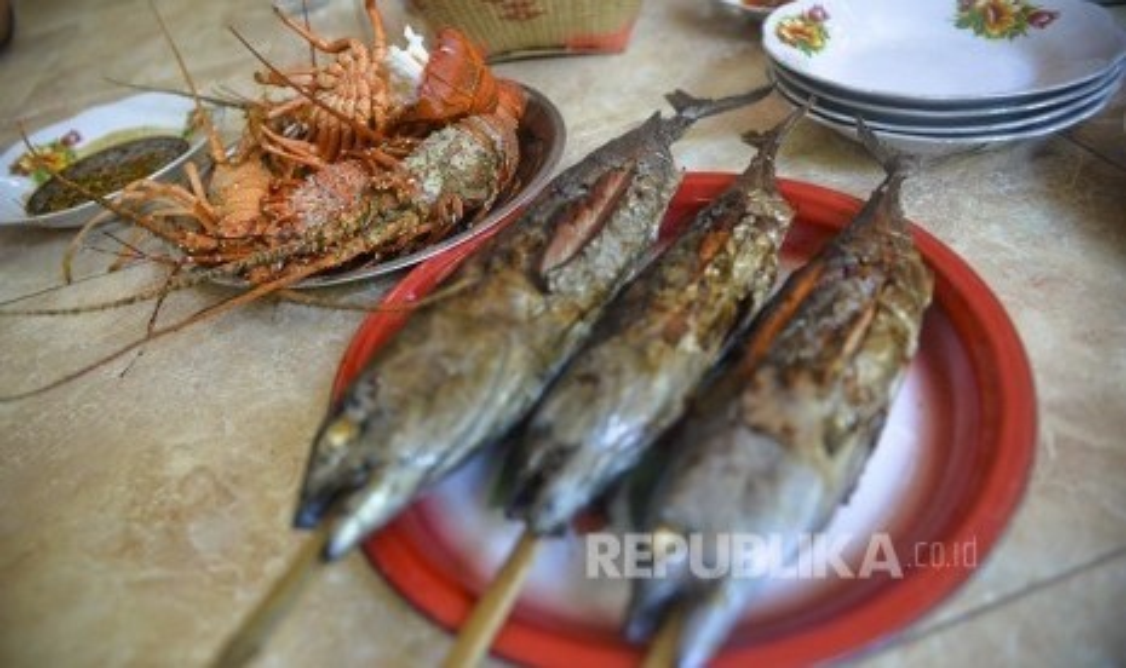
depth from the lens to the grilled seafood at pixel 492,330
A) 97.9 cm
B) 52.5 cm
B
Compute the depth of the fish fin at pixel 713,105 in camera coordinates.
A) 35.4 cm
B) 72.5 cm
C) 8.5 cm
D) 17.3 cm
B
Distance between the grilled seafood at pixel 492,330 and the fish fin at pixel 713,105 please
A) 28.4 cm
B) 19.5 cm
A
